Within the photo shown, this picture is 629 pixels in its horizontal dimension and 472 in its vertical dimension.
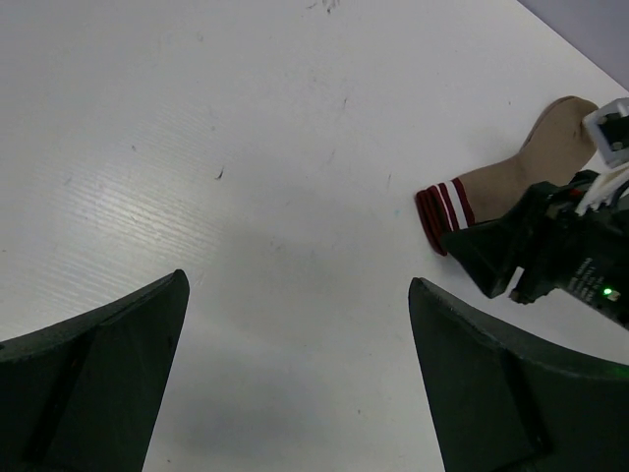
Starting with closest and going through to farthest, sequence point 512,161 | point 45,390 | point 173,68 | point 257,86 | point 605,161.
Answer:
point 45,390 < point 605,161 < point 173,68 < point 257,86 < point 512,161

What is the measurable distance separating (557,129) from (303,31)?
0.334 m

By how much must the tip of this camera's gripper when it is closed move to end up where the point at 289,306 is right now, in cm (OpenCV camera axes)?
(-1.4, 4.1, 18.3)

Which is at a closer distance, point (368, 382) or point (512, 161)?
point (368, 382)

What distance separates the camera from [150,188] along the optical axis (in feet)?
0.994

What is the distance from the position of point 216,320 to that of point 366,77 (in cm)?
27.4

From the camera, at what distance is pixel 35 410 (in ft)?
0.227

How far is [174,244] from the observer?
0.304m

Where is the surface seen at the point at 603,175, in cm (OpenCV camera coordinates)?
(19.2, -4.2, 25.1)

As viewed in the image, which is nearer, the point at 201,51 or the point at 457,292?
the point at 201,51

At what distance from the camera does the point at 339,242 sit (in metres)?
0.356

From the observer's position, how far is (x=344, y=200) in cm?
36.3

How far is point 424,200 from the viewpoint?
386 mm

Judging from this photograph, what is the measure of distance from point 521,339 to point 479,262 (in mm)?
263

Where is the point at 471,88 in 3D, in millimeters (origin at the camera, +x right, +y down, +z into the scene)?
(181, -171, 436)

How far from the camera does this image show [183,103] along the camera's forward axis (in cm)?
31.9

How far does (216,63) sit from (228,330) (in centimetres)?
22.9

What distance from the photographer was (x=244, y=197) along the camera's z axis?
1.079 feet

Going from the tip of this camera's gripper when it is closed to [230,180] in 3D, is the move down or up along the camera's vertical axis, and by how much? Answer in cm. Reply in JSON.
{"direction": "up", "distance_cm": 6.7}

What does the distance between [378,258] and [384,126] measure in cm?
13.4

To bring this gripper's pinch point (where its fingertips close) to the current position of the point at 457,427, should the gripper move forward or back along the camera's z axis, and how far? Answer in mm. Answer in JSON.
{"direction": "back", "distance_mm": 49}

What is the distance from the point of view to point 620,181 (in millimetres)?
247

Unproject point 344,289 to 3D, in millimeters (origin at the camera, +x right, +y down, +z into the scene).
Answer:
(29, 47, 353)

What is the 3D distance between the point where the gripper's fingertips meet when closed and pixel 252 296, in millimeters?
181

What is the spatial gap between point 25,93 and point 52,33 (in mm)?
53

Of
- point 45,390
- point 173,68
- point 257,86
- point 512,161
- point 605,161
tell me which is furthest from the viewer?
point 512,161

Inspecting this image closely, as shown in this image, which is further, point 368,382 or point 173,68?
point 368,382
